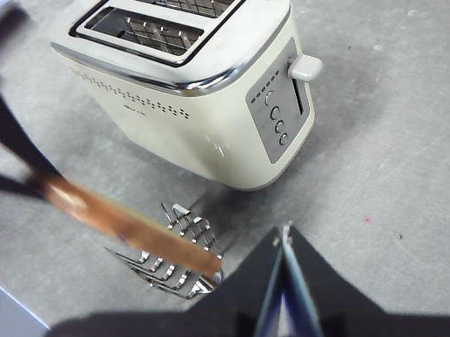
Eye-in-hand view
The alignment correction needed for the lever in the gripper's frame is 0.8 inches right and 0.8 inches up.
The rack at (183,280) lies roughly 12.7 inches from the fingertips.
The fingertips will meet the toaster after a gripper-frame move of 2.7 inches left, 0.6 inches up and 8.3 inches forward.
